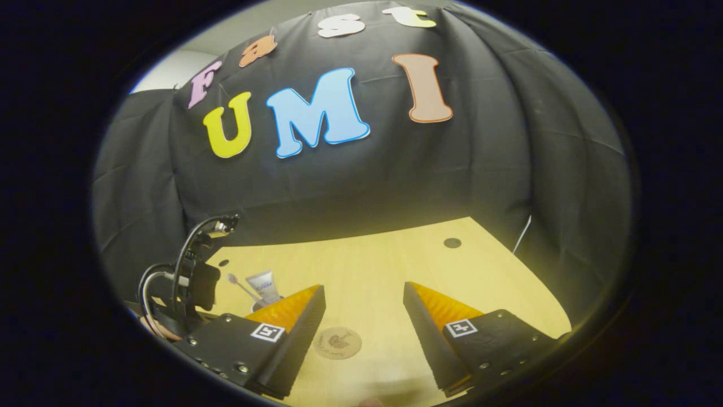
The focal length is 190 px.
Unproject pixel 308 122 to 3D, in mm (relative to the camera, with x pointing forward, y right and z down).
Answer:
(544, -183, -339)

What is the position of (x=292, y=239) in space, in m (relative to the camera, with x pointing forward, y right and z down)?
(0.736, -0.298, 0.152)

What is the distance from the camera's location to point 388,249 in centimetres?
52.5

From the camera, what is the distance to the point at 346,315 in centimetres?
29.7

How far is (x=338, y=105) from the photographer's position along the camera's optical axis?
0.498 metres

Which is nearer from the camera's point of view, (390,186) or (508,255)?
(508,255)

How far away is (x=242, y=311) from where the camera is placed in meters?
0.308

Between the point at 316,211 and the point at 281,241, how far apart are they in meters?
0.257

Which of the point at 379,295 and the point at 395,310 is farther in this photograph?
the point at 379,295

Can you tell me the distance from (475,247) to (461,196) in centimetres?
22.3

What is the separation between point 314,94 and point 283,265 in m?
0.661

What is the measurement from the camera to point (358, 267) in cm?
46.1

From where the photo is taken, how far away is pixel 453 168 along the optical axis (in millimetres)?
529

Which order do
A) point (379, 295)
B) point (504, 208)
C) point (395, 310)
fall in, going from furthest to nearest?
point (504, 208), point (379, 295), point (395, 310)

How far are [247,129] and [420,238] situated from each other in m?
0.818

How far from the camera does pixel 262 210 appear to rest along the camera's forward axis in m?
0.699

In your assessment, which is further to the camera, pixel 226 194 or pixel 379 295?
pixel 226 194

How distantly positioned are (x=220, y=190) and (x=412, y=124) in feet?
2.903

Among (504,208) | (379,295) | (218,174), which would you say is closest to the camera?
(379,295)

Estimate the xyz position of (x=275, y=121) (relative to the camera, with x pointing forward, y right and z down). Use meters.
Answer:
(0.561, -0.329, -0.376)

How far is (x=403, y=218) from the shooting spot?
0.630 m

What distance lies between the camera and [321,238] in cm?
71.1

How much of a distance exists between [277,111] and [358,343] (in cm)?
81.5
